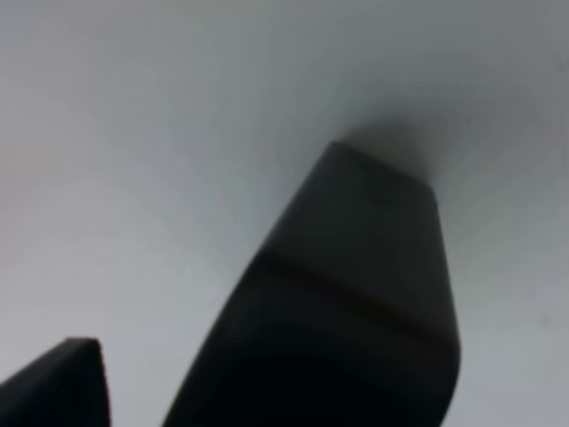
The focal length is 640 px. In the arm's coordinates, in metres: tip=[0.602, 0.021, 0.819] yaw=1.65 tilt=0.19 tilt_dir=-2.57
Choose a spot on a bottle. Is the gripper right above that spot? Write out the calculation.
Bottle: pixel (350, 293)
Spot straight below the gripper: (355, 360)
Gap right in the image ≈ 0.000 m
Gap up in the image ≈ 0.022 m
Image right, in the arm's axes = (cos(yaw), sin(yaw)) = (cos(1.65), sin(1.65)) = (-0.079, 0.997)
Image up, in the arm's axes = (-sin(yaw), cos(yaw)) = (-0.997, -0.079)
Move = gap right × image right + gap up × image up = 0.000 × (-0.079, 0.997) + 0.022 × (-0.997, -0.079) = (-0.022, -0.002) m
New position = tip + move = (0.602, 0.021) + (-0.022, -0.002) = (0.580, 0.019) m
Length of the move = √((-0.022)² + (-0.002)²) = 0.022 m
Lined up (within 0.02 m)? 0.022 ≥ 0.02, so no
